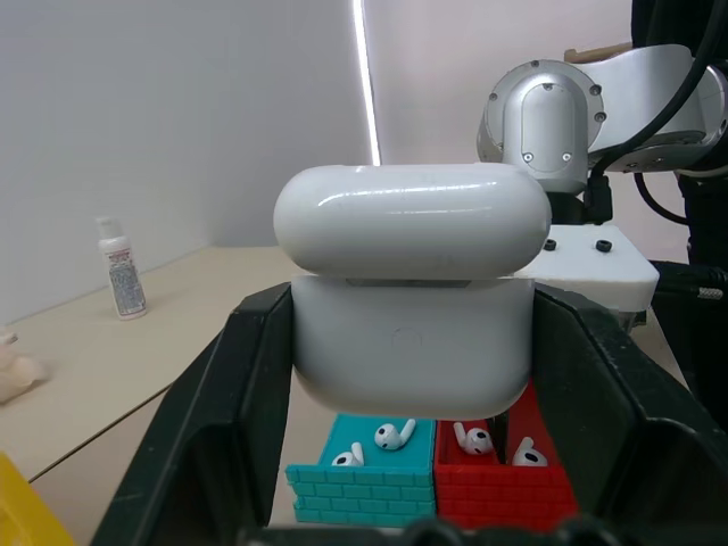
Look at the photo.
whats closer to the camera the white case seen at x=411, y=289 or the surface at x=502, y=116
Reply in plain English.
Of the white case seen at x=411, y=289 and the surface at x=502, y=116, the one in front from the camera's view is the white case seen at x=411, y=289.
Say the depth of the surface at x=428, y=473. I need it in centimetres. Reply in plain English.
Seen from the camera, the surface at x=428, y=473 lies at a depth of 20.2 cm.
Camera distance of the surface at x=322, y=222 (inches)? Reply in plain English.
The surface at x=322, y=222 appears at a camera distance of 3.1 in.
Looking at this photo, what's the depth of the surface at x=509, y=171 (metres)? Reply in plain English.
The camera is separated from the surface at x=509, y=171 by 0.079 m.
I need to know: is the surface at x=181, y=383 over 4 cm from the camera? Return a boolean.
True
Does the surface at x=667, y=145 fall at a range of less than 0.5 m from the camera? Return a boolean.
True
